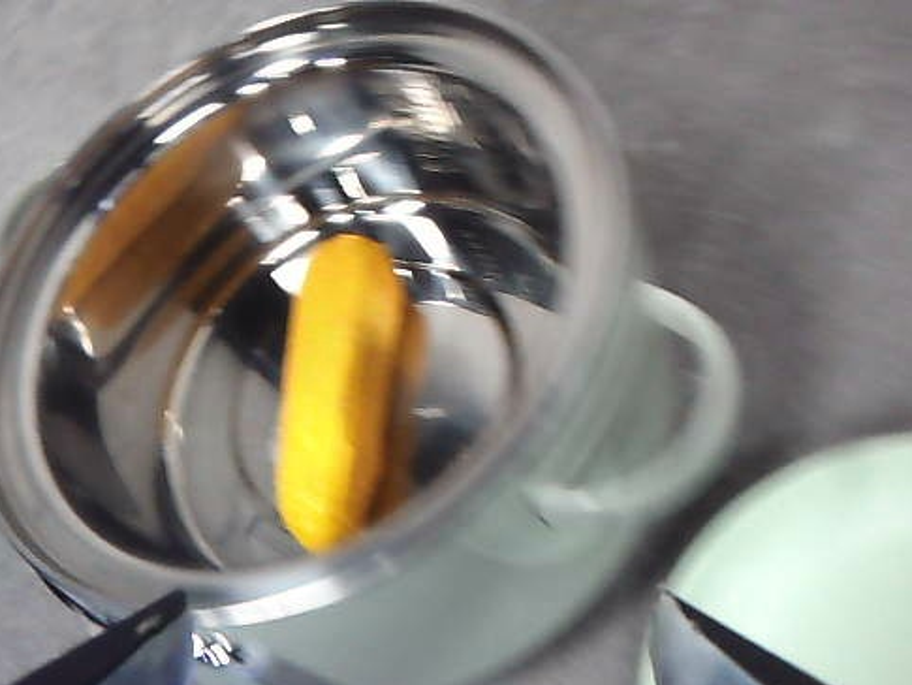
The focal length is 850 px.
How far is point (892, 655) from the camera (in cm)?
29.0
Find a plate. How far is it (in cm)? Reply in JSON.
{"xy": [858, 623], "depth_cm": 29.7}
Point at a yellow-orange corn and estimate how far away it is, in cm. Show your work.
Location: (333, 398)
Edges: (281, 386), (397, 401)
Size in the image = √((397 - 281)² + (401 - 386)²) = 117 px
True size ≈ 4.8 cm
Distance from the camera = focal length × true size / size in the image = 850 × 4.8 / 117 = 34.9 cm
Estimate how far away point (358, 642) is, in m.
0.250
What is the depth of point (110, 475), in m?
0.328
